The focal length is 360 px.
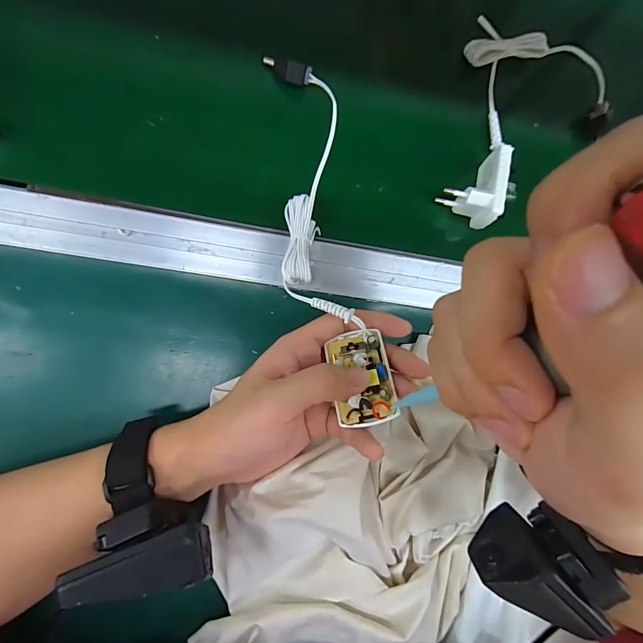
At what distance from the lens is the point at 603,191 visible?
0.260 feet

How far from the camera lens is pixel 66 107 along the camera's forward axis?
314mm

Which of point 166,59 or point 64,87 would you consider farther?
point 166,59

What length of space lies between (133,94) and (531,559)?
0.476 metres

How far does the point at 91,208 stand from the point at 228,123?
25.8 cm

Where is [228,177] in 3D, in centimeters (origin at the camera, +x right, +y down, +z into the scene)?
(-12.1, -18.7, 47.0)

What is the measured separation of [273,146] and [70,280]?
334 millimetres

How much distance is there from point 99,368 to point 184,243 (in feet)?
0.359

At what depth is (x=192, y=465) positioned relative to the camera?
0.210m

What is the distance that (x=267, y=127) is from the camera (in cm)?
48.2

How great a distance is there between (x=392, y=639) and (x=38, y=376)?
0.972 feet

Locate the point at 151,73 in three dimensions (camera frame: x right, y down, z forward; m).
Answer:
(-0.176, -0.257, 0.375)

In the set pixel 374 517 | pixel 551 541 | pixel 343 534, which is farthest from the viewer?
pixel 374 517

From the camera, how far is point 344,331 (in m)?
0.244

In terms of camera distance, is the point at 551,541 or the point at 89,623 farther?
the point at 89,623

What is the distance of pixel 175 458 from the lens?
209 mm

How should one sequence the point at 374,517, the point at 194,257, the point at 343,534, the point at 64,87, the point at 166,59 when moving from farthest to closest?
1. the point at 166,59
2. the point at 64,87
3. the point at 194,257
4. the point at 374,517
5. the point at 343,534

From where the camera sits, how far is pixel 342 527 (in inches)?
8.70

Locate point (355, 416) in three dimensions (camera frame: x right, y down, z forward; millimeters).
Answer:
(21, 59, 223)

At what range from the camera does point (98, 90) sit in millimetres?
334

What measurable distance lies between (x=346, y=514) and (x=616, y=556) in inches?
5.19

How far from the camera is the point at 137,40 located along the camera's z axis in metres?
0.361

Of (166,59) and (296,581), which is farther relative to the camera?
(166,59)
